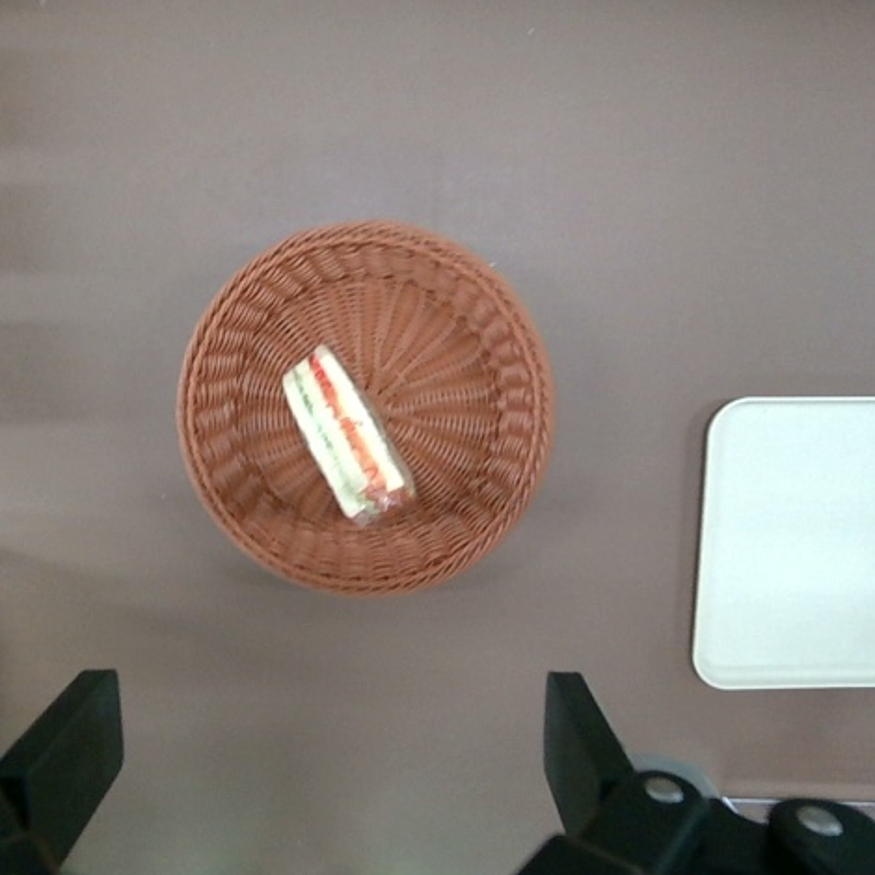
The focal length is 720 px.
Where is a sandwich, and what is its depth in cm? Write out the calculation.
Location: (345, 436)
Endpoints: (311, 452), (373, 417)
Size in pixels = sqrt((373 - 311)^2 + (452 - 417)^2) = 71 px
True size: about 5.2 cm
Distance from the camera = focal length * true size / size in pixels = 720 * 5.2 / 71 = 52.7 cm
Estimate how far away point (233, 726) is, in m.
0.67
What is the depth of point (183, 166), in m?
0.59
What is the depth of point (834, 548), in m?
0.64
